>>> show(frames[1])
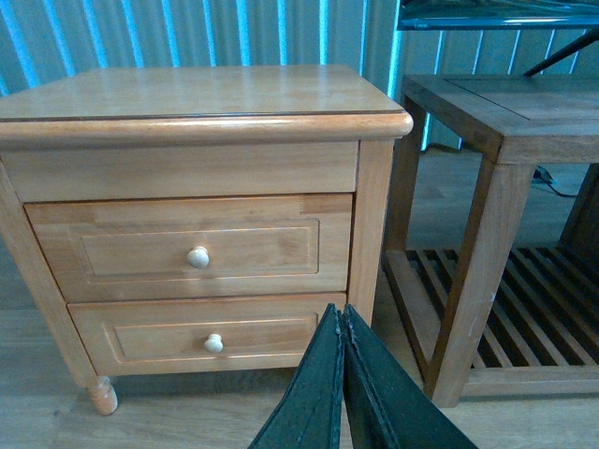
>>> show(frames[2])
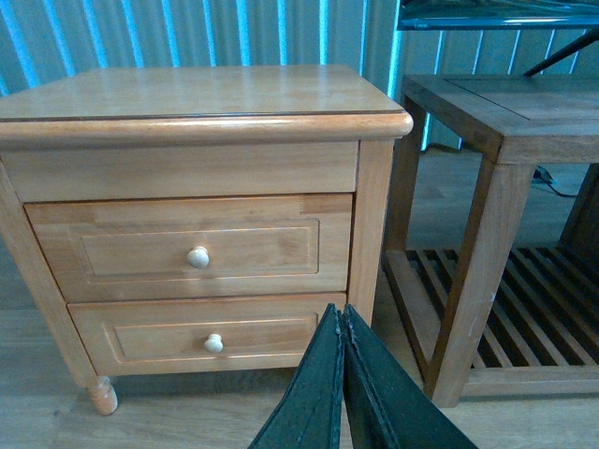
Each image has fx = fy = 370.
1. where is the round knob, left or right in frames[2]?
Left
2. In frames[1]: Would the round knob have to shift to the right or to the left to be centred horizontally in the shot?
Right
